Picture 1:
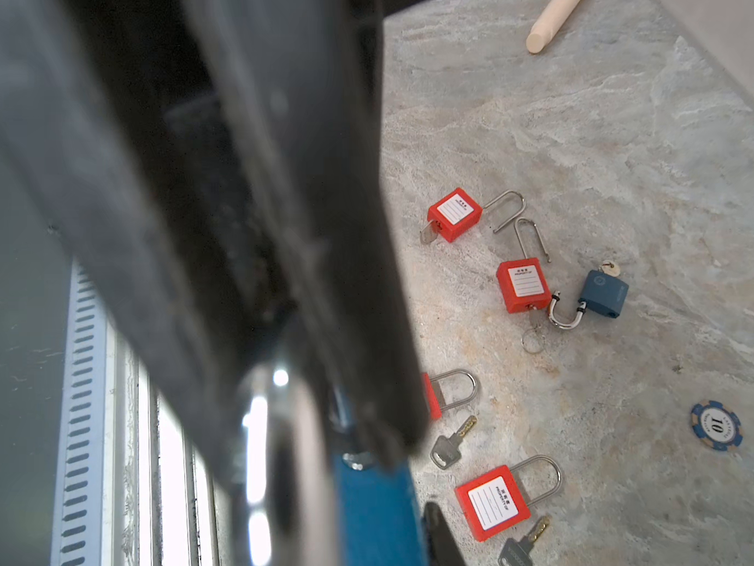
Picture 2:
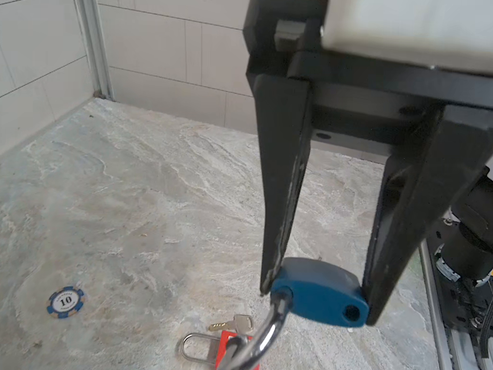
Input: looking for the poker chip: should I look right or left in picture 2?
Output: Left.
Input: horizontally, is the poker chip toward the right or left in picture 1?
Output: Right.
